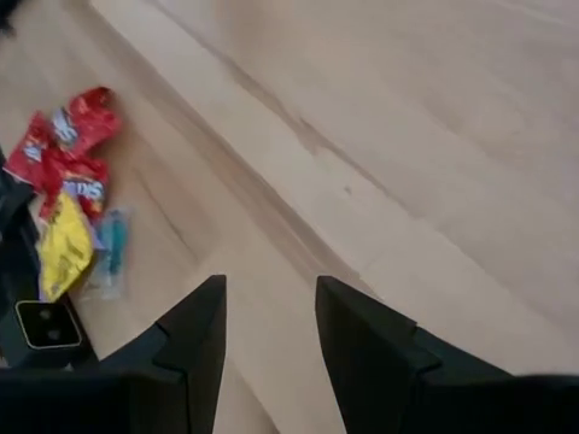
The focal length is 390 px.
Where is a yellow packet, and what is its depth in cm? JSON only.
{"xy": [66, 245], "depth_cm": 30.7}
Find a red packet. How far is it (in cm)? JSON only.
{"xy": [87, 124], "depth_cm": 33.0}
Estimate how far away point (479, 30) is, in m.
0.225
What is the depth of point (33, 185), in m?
0.376
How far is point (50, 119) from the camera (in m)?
0.402
